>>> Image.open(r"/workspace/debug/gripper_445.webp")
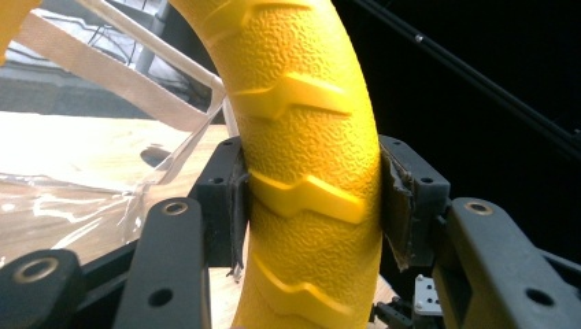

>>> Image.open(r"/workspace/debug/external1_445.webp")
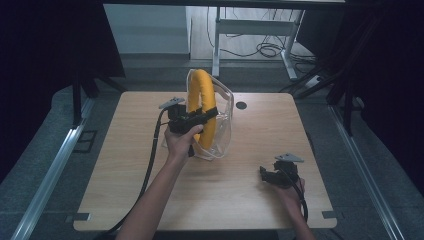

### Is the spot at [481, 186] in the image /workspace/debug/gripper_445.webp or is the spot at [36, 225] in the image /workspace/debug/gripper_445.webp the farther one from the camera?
The spot at [481, 186] in the image /workspace/debug/gripper_445.webp.

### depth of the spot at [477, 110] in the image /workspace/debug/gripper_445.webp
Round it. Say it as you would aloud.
Forty inches.

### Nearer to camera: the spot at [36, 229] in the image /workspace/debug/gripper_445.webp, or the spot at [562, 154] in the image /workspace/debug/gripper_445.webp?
The spot at [36, 229] in the image /workspace/debug/gripper_445.webp.

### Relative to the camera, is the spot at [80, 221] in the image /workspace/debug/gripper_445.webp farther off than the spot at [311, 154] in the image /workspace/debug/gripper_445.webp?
Yes.

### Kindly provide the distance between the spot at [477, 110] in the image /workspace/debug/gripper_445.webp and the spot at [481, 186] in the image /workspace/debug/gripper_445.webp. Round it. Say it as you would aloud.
Ten inches.

